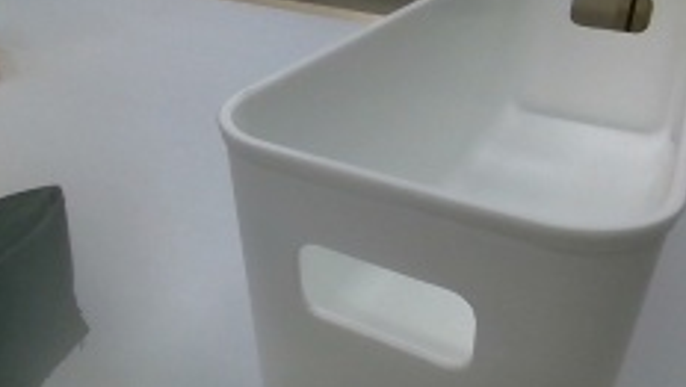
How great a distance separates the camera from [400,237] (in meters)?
0.126

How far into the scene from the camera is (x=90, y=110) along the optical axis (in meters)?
0.379

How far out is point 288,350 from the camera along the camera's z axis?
165 mm

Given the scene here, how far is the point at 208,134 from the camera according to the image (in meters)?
0.355

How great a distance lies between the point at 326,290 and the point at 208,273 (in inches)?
1.87

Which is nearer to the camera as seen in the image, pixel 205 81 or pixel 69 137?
pixel 69 137

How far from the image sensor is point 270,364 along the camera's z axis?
174mm

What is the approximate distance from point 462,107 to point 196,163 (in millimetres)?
135

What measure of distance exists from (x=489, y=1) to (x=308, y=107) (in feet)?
0.510

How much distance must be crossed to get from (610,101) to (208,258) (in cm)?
23.6

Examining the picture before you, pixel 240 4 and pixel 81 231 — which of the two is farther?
pixel 240 4

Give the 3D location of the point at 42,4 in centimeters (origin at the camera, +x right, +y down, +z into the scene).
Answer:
(-28.2, -17.8, 58.5)

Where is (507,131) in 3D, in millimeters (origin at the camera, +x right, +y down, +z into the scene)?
(90, -35, 356)

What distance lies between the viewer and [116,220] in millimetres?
280

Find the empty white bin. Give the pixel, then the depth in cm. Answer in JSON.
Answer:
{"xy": [365, 240], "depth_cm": 13.1}

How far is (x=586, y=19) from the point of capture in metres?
1.468

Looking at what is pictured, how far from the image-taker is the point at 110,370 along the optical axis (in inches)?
8.15

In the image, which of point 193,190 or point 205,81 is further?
point 205,81
